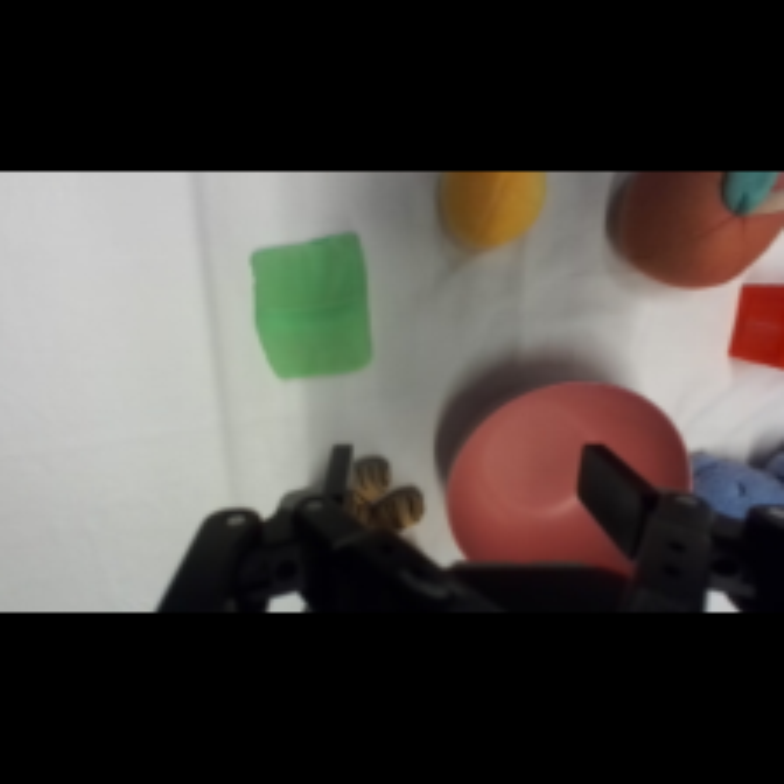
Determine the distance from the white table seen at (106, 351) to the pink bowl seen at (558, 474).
My estimate is 0.381m.
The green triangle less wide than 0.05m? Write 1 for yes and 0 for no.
0
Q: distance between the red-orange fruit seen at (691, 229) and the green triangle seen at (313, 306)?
They're about 0.241m apart.
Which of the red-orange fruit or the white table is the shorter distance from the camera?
The red-orange fruit is the nearer one.
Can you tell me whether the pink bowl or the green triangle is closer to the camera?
the green triangle
